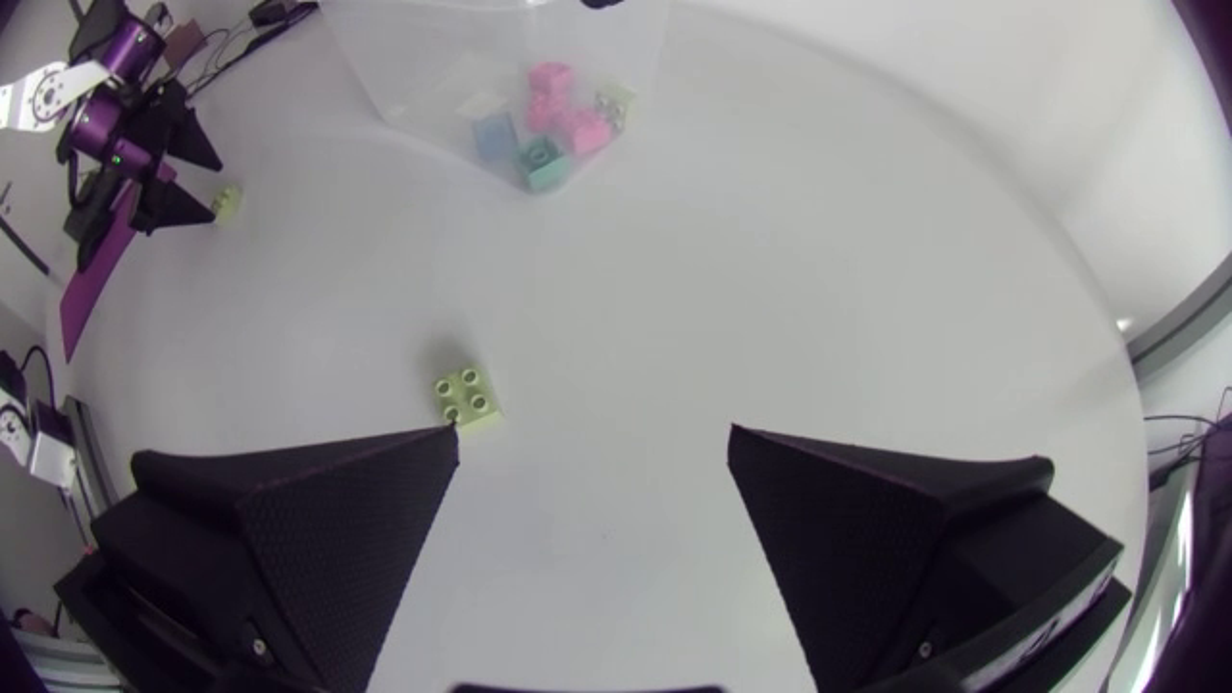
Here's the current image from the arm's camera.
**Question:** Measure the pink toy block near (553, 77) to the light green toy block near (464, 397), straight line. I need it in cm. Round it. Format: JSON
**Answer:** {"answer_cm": 18}

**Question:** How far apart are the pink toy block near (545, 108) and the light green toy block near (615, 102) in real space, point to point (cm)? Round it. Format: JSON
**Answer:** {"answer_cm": 8}

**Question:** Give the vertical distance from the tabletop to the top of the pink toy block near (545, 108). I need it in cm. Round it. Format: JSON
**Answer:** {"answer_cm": 10}

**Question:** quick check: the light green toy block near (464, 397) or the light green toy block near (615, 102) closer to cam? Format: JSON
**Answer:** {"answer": "light green toy block near (464, 397)"}

